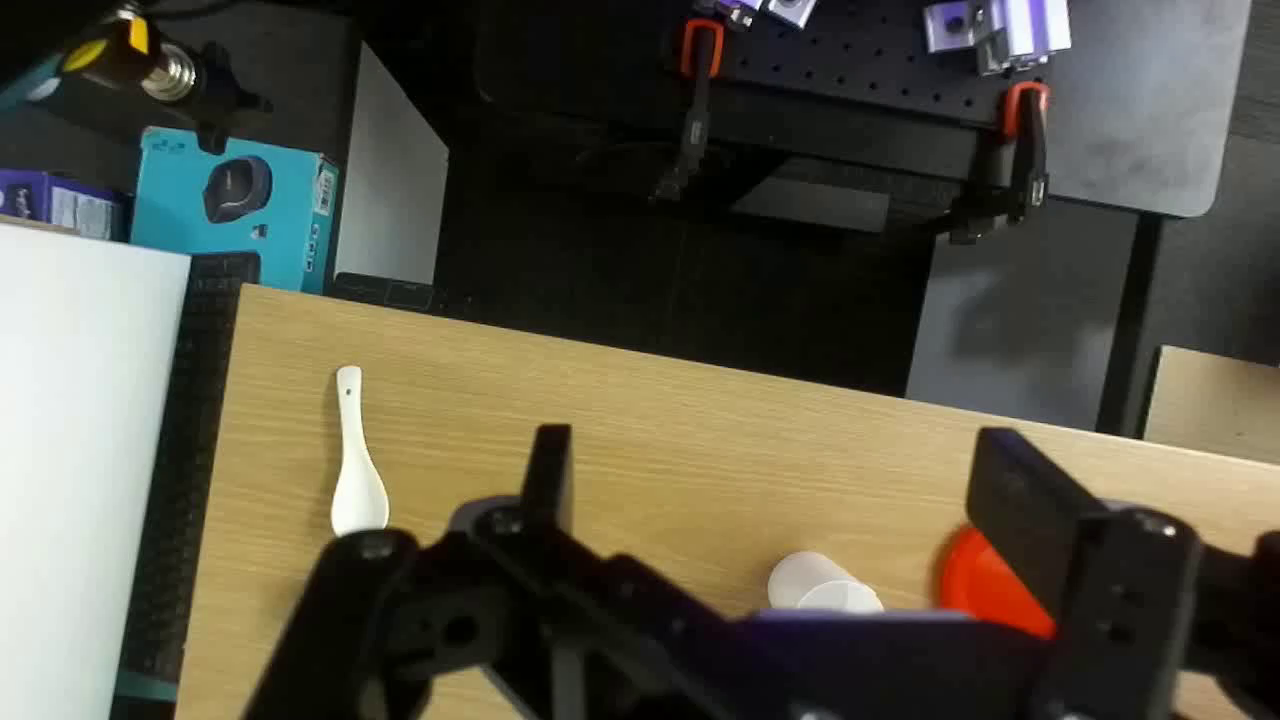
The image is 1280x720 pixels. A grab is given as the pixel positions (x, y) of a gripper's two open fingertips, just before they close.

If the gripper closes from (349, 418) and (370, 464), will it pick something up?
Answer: No

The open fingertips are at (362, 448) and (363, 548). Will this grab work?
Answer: No

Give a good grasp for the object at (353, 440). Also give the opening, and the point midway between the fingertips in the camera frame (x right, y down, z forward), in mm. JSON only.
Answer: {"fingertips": [[334, 442], [385, 441]], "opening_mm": 40, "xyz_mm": [-224, 62, 587]}

